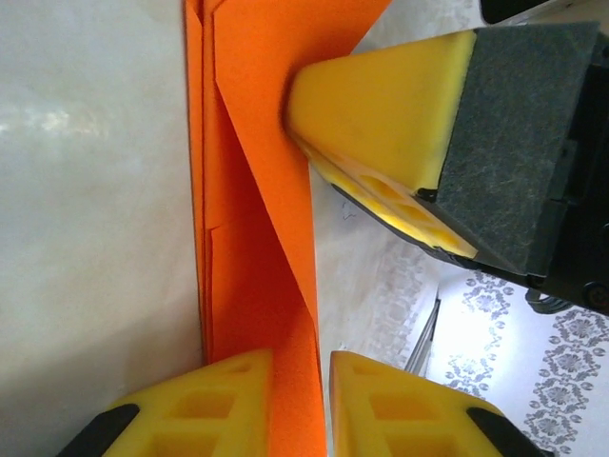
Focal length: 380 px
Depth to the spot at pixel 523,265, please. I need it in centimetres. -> Approx. 8.5cm.
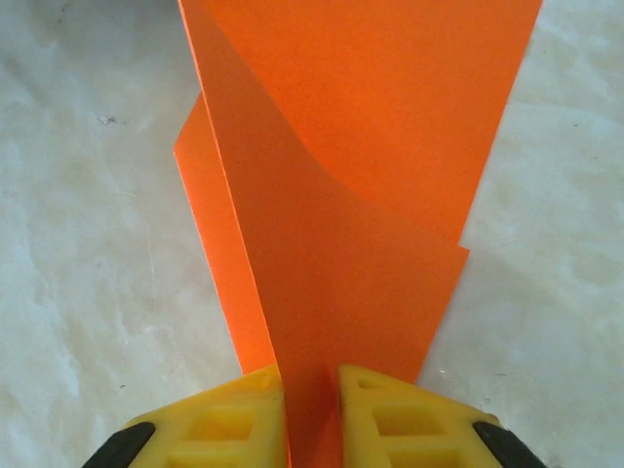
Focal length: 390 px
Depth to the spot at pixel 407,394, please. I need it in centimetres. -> Approx. 7.4cm.
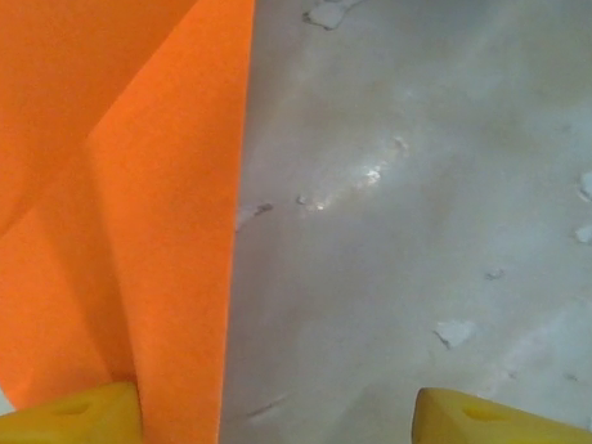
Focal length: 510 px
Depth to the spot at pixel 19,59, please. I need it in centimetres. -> Approx. 11.1cm.
